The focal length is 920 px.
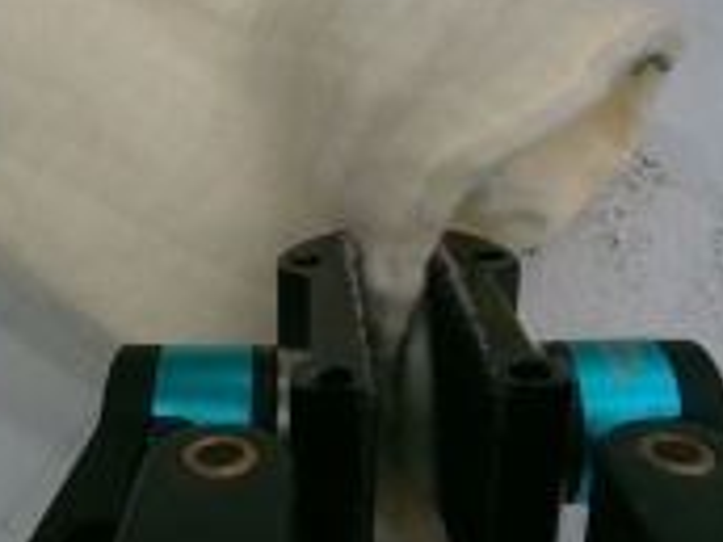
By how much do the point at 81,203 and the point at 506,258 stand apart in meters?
0.053

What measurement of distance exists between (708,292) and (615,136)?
2.6cm

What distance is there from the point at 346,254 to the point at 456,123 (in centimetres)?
1.8

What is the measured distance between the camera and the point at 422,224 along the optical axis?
9.9 cm

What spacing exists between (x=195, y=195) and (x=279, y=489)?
59 millimetres

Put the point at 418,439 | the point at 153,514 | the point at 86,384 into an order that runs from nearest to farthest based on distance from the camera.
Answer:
1. the point at 153,514
2. the point at 418,439
3. the point at 86,384

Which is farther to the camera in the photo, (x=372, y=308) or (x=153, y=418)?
(x=372, y=308)

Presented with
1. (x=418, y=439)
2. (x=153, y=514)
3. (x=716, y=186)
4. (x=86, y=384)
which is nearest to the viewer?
(x=153, y=514)

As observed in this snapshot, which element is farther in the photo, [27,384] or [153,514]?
[27,384]

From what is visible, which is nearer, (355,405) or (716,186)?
(355,405)

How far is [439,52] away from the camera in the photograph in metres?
0.108

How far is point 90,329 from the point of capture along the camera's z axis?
0.108 m

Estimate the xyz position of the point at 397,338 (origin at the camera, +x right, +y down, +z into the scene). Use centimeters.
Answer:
(0.4, 0.7, 9.7)

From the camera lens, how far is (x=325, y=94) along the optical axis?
0.371 ft

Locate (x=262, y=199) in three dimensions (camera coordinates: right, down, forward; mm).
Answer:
(-13, -9, 114)

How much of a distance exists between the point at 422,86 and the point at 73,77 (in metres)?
0.050

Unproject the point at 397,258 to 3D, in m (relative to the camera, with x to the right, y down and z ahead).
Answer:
(0.004, -0.001, 0.099)

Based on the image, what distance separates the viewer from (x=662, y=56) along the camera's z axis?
5.00 inches

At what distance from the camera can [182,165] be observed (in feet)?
0.383

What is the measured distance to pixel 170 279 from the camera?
0.108 m

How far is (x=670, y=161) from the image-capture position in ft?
0.464

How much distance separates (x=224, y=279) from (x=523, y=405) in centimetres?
4.6

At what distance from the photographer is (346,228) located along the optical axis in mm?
105
